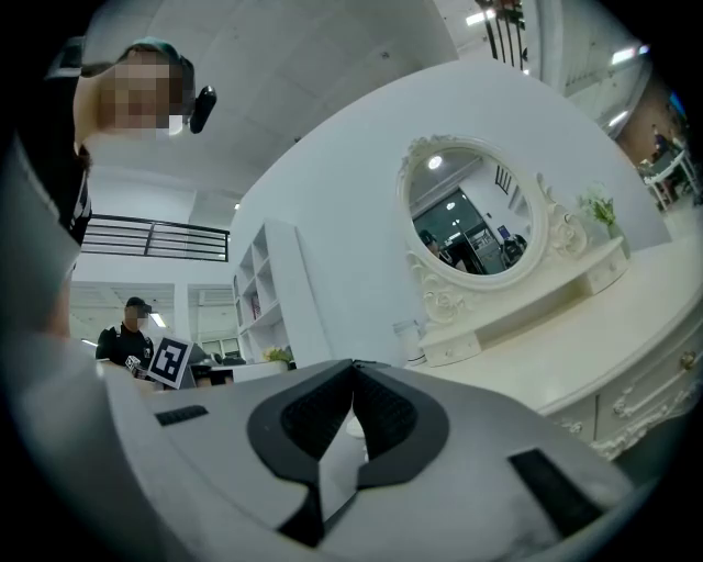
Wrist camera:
Input: Which is closer to the camera if you compare the jar located at column 409, row 339 and the spot at column 327, row 179?
Output: jar located at column 409, row 339
Input: depth check: the spot at column 229, row 197 vs the spot at column 393, row 169, which is farther
Output: spot at column 229, row 197
Input: Pick the farther one: the spot at column 254, row 312 or the spot at column 420, row 326.
Output: spot at column 254, row 312
Input: Depth check: which is nearer the camera, the spot at column 242, row 312 or the spot at column 216, row 288?
Output: spot at column 242, row 312
Input: Please determine how far apart the jar located at column 409, row 339 and the spot at column 229, row 197 are. Measure in meters.
Output: 5.81
